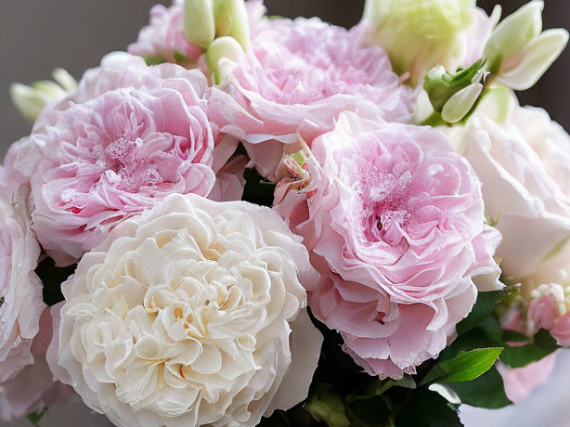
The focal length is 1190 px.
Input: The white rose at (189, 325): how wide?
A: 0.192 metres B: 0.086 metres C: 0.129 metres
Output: B
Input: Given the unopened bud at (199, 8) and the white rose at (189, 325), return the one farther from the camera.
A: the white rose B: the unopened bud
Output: B
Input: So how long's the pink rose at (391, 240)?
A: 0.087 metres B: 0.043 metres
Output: A
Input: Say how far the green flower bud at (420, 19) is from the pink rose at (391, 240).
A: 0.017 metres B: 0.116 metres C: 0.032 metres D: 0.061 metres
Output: B
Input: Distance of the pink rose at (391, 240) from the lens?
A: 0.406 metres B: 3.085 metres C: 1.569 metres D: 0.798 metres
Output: A
